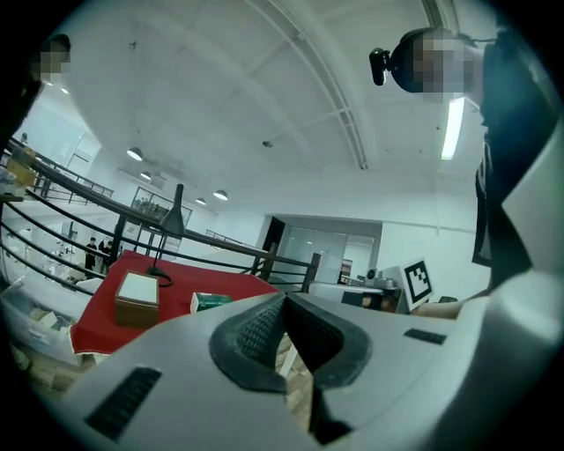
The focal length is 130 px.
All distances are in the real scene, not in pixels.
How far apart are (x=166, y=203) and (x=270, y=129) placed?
6.39 m

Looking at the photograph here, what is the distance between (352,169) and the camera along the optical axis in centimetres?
302.2

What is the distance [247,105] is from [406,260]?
4.38 metres

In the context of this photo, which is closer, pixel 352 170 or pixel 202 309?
pixel 202 309

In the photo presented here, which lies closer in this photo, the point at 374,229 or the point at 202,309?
the point at 202,309

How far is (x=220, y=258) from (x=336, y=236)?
396.1 cm

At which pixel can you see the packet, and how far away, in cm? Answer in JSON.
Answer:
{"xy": [211, 300], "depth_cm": 45.7}

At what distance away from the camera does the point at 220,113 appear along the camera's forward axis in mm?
2488

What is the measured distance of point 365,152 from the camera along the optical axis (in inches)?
91.22

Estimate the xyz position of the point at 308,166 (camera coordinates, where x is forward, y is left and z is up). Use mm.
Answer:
(3753, -731, 1793)

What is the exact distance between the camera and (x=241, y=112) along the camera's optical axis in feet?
7.97

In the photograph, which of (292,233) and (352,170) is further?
(292,233)

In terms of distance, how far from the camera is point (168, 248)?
6.08 meters

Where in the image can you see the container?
(137, 297)

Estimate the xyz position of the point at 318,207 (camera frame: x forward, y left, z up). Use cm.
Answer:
(323.7, -85.1, 47.6)

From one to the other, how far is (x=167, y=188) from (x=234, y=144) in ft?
13.83

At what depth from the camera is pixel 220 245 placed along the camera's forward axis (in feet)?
4.10

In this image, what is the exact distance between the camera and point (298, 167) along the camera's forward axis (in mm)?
3948

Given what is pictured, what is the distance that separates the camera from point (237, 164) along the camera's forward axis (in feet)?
14.55
